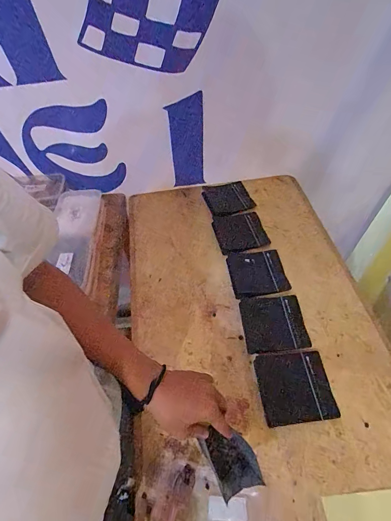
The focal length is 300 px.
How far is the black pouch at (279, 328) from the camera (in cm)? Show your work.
Edges: (242, 328), (303, 319)
Physical span ≈ 14.5 cm
Apparent span = √((303 - 242)² + (328 - 319)²) = 62 px
Depth = focal length · physical span / apparent span = 300 · 14.5 / 62 = 70.2 cm
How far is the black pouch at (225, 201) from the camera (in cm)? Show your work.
Edges: (205, 202), (249, 196)
Physical span ≈ 14.7 cm
Apparent span = √((249 - 205)² + (202 - 196)²) = 44 px
Depth = focal length · physical span / apparent span = 300 · 14.7 / 44 = 100.2 cm
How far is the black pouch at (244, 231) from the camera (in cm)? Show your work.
Edges: (215, 237), (262, 226)
Physical span ≈ 14.5 cm
Apparent span = √((262 - 215)² + (237 - 226)²) = 48 px
Depth = focal length · physical span / apparent span = 300 · 14.5 / 48 = 90.6 cm
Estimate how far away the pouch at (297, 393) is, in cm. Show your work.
Edges: (259, 392), (329, 382)
Physical span ≈ 14.8 cm
Apparent span = √((329 - 259)² + (392 - 382)²) = 71 px
Depth = focal length · physical span / apparent span = 300 · 14.8 / 71 = 62.5 cm
